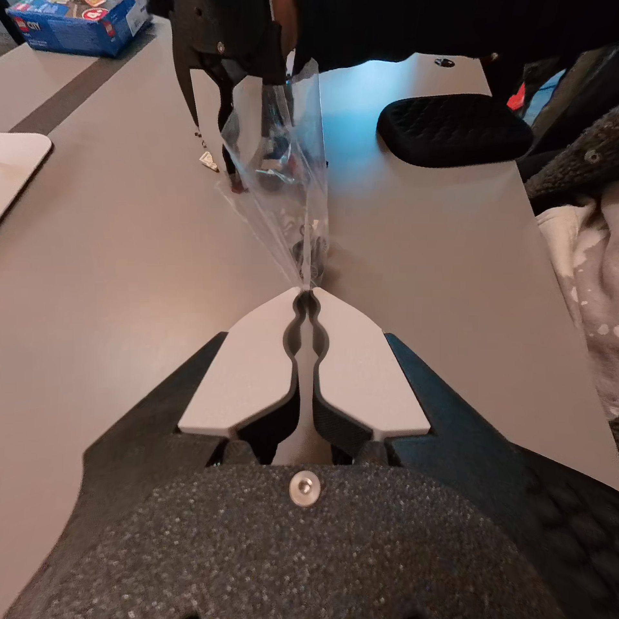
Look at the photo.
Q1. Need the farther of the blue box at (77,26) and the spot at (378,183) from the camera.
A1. the blue box at (77,26)

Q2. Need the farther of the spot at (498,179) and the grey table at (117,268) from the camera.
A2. the spot at (498,179)

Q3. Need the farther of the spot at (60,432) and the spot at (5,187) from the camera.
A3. the spot at (5,187)

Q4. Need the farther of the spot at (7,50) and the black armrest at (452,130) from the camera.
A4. the spot at (7,50)

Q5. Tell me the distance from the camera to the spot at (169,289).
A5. about 216 mm

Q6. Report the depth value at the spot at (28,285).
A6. about 213 mm

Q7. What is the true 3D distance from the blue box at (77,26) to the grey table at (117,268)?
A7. about 451 mm

